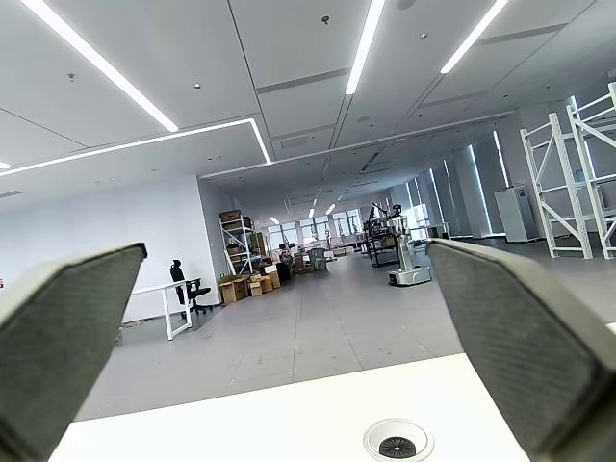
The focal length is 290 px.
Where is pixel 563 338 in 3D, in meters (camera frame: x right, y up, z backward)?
(0.041, -0.015, -0.046)

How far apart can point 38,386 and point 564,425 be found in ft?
0.294

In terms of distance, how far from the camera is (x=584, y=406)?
4.3cm

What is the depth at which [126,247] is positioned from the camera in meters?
0.084

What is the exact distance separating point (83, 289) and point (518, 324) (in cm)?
8.9

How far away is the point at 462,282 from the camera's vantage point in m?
0.074

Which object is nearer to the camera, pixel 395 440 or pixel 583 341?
pixel 583 341

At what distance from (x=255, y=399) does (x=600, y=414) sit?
455mm

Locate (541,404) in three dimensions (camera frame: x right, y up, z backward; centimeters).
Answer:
(4.1, -2.8, -5.1)

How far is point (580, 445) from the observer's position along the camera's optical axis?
0.144 ft

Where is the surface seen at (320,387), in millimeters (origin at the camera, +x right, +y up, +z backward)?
(22, -211, -426)

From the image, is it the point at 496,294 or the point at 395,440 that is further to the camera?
the point at 395,440

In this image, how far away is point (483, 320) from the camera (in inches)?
2.59

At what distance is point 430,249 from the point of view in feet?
0.296

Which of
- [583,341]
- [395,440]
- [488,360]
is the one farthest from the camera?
[395,440]

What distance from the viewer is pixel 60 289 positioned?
5.7 centimetres

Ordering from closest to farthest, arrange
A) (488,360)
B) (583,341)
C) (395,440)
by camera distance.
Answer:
(583,341)
(488,360)
(395,440)

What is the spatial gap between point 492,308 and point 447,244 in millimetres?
23

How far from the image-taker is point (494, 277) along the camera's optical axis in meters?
0.061

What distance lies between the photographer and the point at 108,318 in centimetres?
7.4

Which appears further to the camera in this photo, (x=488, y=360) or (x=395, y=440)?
(x=395, y=440)
